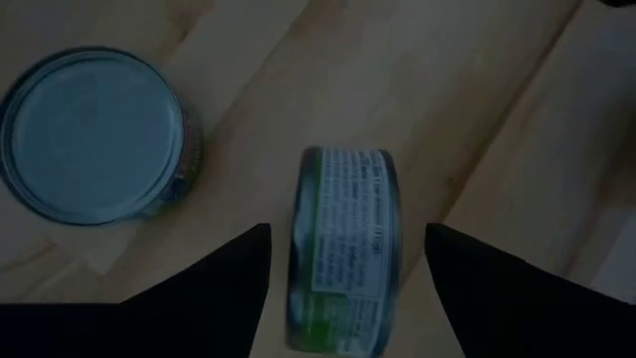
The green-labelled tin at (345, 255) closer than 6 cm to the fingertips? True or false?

true

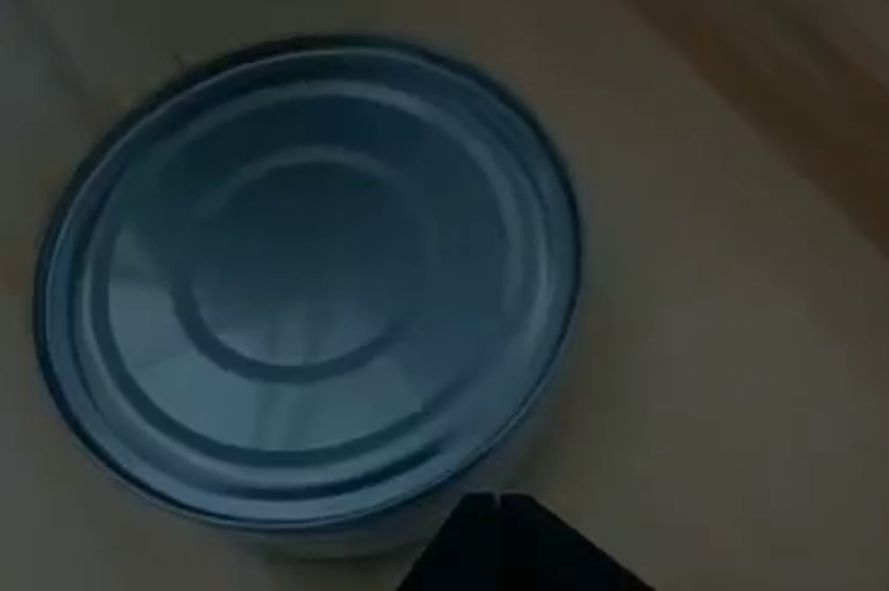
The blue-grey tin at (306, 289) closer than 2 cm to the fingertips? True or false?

false

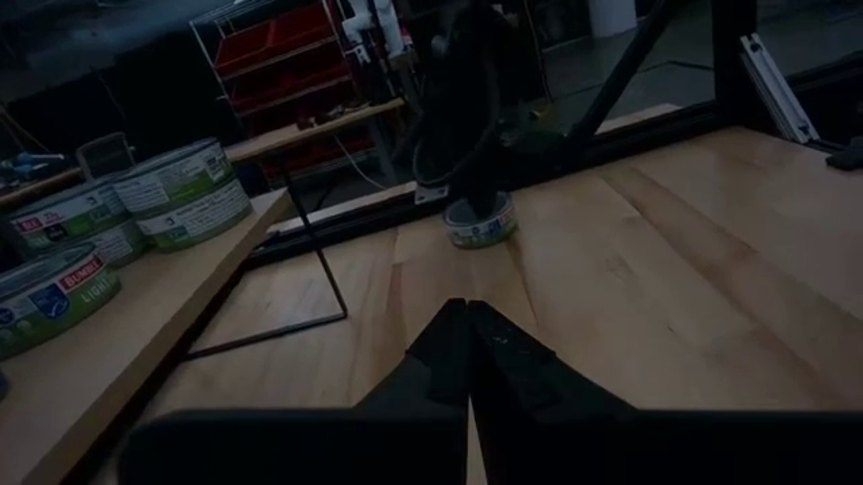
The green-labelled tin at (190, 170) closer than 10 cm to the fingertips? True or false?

false

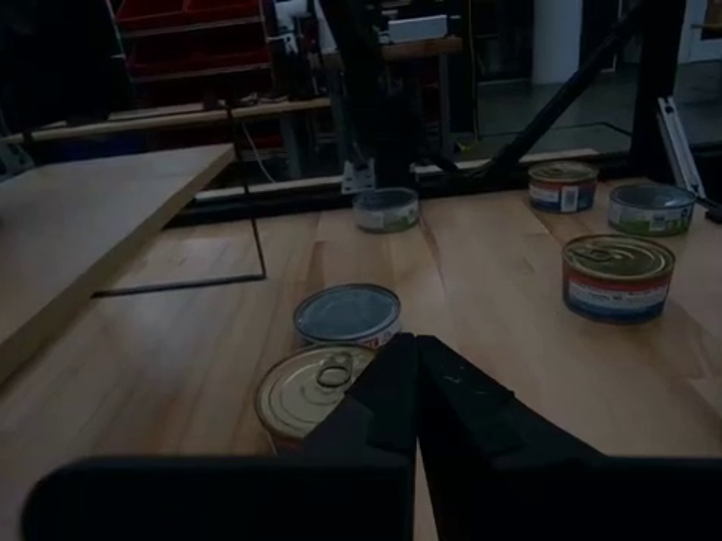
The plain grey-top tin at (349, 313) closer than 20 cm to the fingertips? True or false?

false

